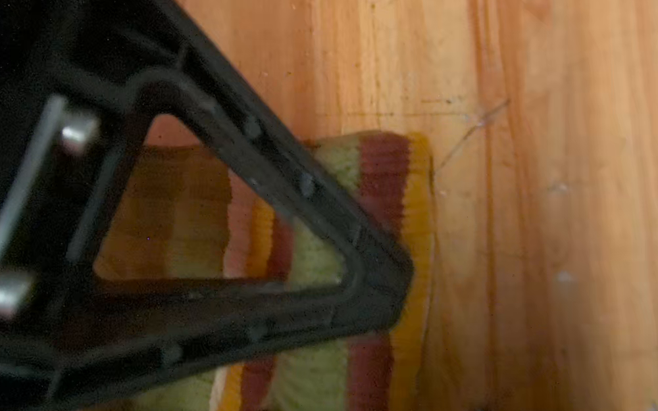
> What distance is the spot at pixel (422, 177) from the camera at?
0.105m.
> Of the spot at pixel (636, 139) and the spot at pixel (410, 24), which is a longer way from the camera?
The spot at pixel (410, 24).
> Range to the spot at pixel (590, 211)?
0.085m.
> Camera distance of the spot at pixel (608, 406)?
0.082m.
